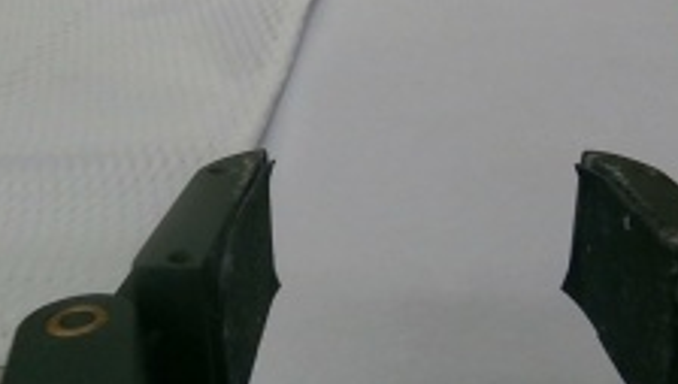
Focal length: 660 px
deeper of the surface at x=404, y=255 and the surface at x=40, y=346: the surface at x=404, y=255
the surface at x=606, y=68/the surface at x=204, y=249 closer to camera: the surface at x=204, y=249
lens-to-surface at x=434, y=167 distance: 0.226 meters
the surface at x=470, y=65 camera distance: 0.268 meters
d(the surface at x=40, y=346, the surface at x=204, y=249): 0.019 meters
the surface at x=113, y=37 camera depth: 0.355 meters
